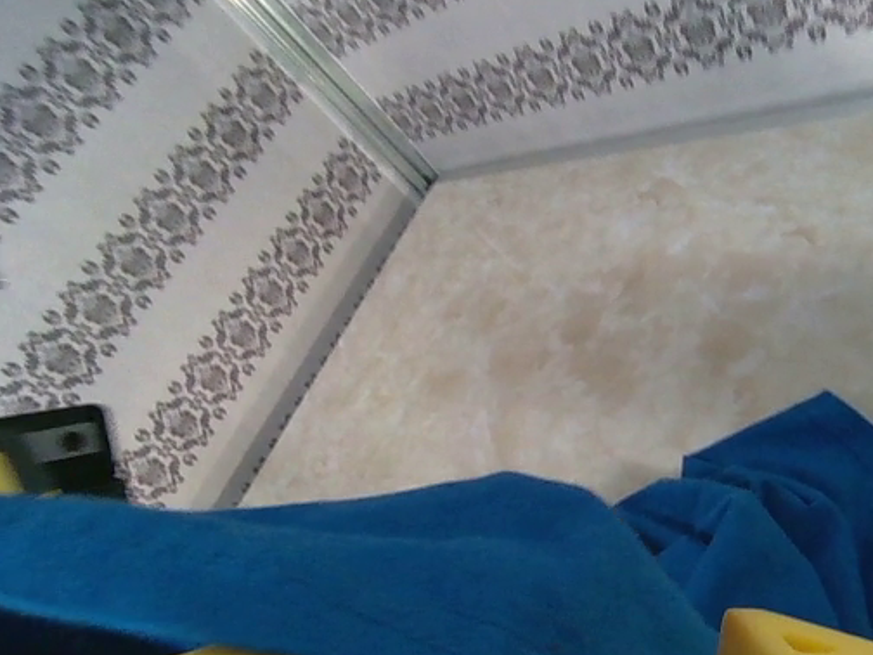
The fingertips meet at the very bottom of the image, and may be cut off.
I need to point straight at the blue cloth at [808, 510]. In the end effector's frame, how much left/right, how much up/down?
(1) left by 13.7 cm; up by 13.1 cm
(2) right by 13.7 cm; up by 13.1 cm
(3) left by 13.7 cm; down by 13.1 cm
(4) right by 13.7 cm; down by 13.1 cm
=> 4
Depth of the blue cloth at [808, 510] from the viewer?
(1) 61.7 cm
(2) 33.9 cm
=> 2
